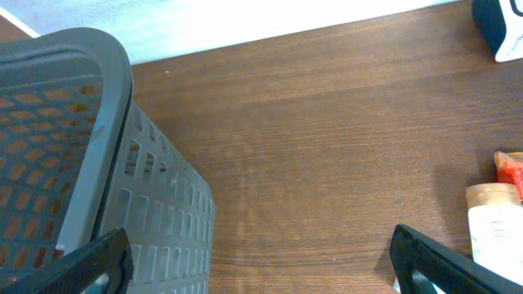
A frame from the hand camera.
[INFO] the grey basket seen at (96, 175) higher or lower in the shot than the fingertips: Higher.
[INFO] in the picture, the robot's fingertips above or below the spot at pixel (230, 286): Above.
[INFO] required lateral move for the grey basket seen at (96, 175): Left.
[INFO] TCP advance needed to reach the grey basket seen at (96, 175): 4.9 cm.
